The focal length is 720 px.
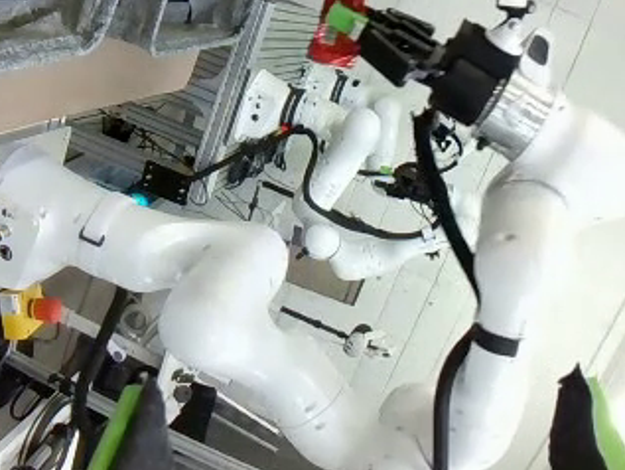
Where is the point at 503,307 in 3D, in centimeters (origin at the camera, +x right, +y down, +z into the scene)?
(18.1, 6.9, 66.2)

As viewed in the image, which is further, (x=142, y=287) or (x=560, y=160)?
(x=142, y=287)

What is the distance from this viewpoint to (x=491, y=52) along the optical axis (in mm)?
634

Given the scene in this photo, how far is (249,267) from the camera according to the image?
85.5 cm

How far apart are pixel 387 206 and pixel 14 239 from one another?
1.422 metres

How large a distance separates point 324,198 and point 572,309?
205.0 centimetres

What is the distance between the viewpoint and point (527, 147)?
2.148 ft

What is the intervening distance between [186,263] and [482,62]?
43.9 cm

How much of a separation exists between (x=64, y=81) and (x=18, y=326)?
1.503ft

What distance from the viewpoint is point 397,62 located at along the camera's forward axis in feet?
2.098

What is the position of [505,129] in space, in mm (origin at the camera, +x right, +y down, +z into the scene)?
(181, -98, 649)

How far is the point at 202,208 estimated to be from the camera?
2.152 m

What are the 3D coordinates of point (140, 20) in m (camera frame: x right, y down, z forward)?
(-0.166, -0.205, 0.655)

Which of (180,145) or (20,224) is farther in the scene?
(180,145)

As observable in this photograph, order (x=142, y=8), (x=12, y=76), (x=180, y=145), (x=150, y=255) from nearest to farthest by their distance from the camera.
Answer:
(x=12, y=76) → (x=142, y=8) → (x=150, y=255) → (x=180, y=145)

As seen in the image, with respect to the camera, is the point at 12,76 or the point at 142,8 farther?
the point at 142,8

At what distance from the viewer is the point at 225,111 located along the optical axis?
1.886 metres

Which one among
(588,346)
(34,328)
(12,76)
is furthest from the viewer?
(588,346)

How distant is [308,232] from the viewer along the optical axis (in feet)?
6.160

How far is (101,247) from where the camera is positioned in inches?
34.49

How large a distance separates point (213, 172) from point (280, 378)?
1.251m

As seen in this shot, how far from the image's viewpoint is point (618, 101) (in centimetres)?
315.7

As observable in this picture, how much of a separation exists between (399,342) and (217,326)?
2.989m
